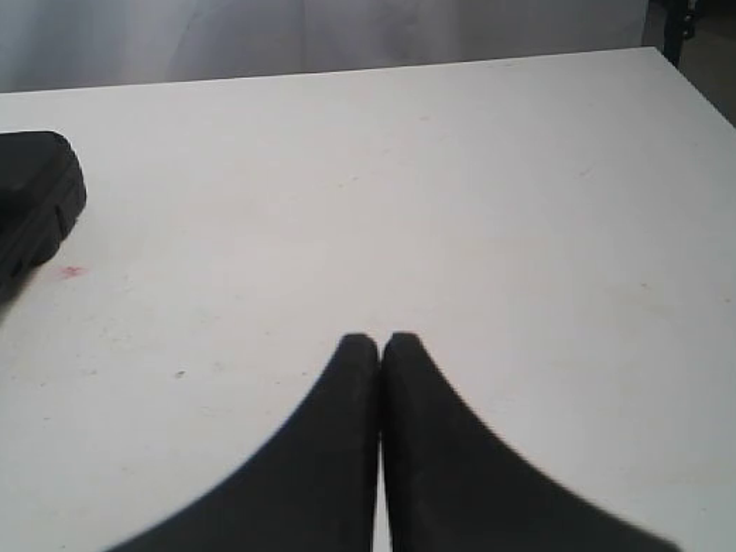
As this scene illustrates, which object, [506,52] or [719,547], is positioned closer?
[719,547]

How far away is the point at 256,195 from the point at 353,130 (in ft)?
0.38

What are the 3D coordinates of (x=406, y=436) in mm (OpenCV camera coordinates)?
(5, 19, 84)

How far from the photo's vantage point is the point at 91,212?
49.2 cm

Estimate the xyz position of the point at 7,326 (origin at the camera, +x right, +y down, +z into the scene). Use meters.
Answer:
(-0.205, 0.029, 0.403)

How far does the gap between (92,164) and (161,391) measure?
0.862ft

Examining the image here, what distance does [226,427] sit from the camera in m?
0.34

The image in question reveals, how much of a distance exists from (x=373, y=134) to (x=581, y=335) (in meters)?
0.26

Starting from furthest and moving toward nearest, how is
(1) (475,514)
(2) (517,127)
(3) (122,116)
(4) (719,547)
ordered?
(3) (122,116) → (2) (517,127) → (4) (719,547) → (1) (475,514)

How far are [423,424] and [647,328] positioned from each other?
0.32 m

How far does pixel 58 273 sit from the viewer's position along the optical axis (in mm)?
439

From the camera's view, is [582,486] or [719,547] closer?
[719,547]

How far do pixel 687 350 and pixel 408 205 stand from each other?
19.8cm

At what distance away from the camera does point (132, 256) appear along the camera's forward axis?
1.471 ft

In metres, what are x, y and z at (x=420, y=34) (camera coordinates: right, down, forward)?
(0.061, -0.280, 0.792)

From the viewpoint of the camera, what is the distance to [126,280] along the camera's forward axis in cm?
43.1

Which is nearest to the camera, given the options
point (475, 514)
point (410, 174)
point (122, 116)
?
point (475, 514)

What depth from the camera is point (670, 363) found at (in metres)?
0.36

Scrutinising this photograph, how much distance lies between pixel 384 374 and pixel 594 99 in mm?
550

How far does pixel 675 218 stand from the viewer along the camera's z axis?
0.45 metres

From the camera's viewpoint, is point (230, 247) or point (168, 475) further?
point (230, 247)

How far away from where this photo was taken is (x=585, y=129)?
55.1cm

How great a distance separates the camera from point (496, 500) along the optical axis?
2.68 inches
